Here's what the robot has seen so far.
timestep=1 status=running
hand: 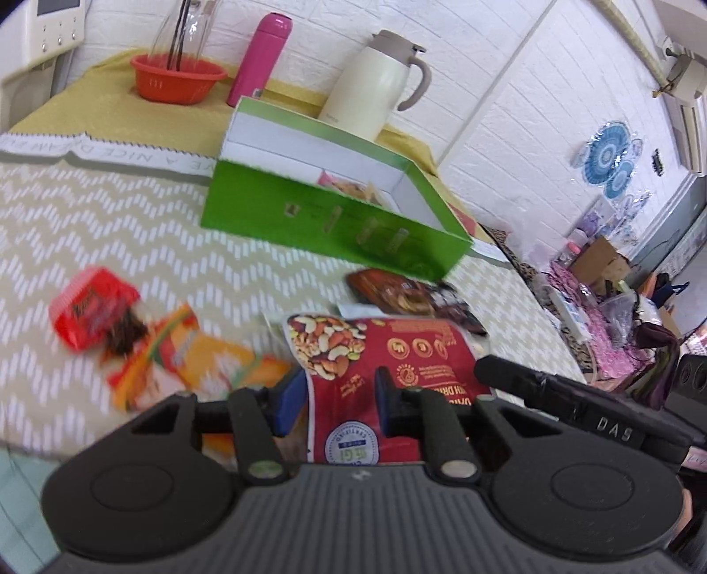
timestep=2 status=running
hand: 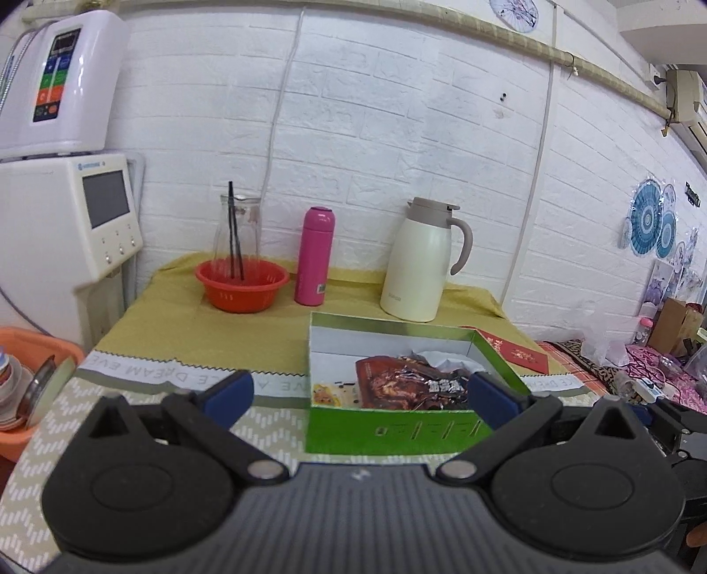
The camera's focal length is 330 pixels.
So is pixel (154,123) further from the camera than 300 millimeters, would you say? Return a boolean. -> true
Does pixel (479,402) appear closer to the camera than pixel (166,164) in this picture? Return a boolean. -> true
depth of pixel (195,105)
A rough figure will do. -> 543 millimeters
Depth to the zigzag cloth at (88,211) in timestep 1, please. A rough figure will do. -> 195 millimeters
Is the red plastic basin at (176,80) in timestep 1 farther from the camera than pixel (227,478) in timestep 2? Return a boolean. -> true
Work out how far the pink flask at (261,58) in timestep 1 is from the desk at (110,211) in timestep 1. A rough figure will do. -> 420 millimeters
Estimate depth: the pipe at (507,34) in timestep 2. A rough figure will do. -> 561 millimeters
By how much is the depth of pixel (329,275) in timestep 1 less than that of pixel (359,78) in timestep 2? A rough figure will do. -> 299 millimeters
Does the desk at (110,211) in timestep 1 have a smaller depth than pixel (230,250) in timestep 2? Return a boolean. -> true
